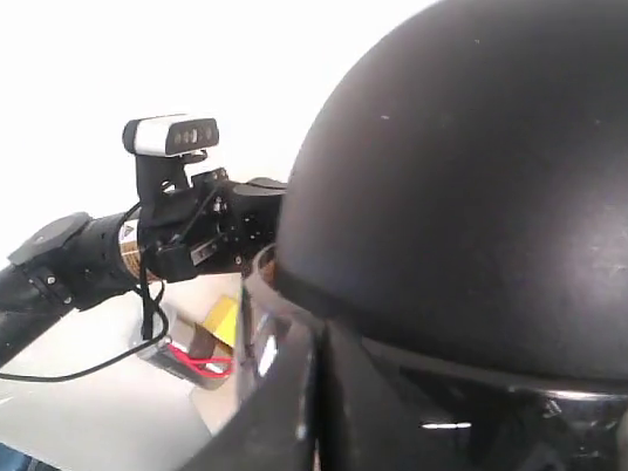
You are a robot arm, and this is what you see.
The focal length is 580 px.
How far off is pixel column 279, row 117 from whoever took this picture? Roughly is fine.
around 81 centimetres

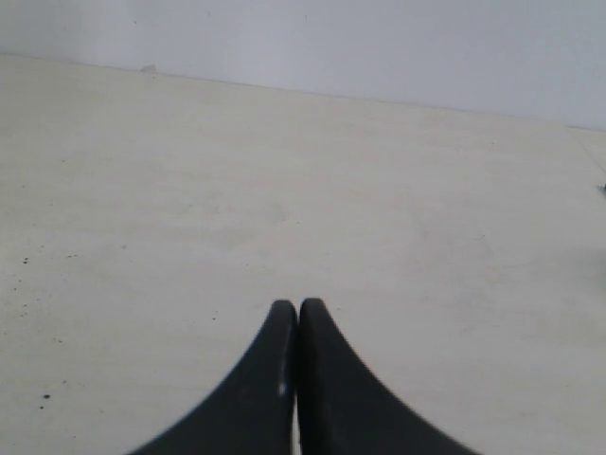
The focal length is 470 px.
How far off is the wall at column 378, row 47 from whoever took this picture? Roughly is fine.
around 65 centimetres

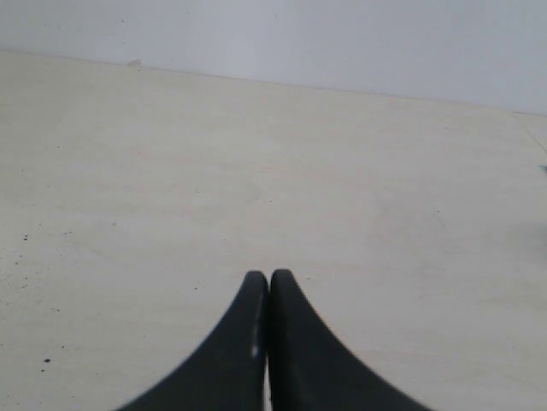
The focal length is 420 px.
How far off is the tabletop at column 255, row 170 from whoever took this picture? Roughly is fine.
around 48 centimetres

